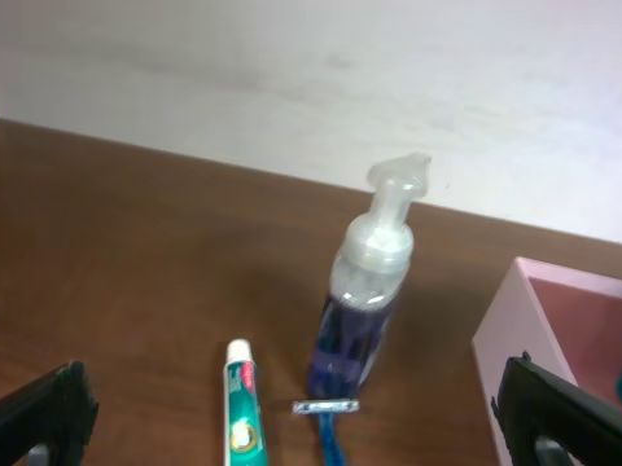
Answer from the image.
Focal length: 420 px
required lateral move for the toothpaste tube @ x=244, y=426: left
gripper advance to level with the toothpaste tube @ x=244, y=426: 0.105 m
